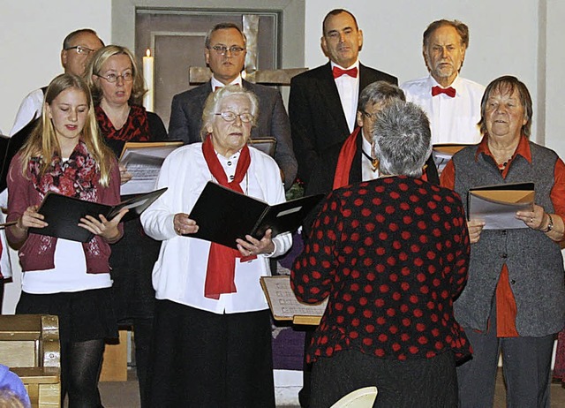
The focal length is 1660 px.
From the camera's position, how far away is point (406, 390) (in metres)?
4.99

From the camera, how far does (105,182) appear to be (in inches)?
260

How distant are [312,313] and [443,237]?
92cm

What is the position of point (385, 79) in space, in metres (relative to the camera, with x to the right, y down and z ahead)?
(0.54, -0.65, 8.71)

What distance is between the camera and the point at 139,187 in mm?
7223

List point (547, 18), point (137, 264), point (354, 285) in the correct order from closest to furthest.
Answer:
point (354, 285), point (137, 264), point (547, 18)

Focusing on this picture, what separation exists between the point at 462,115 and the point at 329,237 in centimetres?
363

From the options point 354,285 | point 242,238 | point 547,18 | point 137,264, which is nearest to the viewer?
point 354,285

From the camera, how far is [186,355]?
650 centimetres

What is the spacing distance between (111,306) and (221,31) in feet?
6.48

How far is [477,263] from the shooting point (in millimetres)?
6632

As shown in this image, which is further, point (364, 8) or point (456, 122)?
point (364, 8)

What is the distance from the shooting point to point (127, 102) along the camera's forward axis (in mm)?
7528

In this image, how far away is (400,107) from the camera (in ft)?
17.1

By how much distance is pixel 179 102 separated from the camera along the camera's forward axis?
319 inches

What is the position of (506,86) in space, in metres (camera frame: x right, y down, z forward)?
(0.89, -0.47, 6.61)

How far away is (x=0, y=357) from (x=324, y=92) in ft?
14.5

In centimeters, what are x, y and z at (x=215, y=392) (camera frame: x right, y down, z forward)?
(-26, 74, 651)

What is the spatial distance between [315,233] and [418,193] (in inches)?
13.2

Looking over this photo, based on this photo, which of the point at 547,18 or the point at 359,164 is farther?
the point at 547,18

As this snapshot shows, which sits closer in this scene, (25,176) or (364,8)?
(25,176)

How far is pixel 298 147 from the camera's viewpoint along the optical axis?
8323mm

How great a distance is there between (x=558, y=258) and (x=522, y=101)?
2.18ft
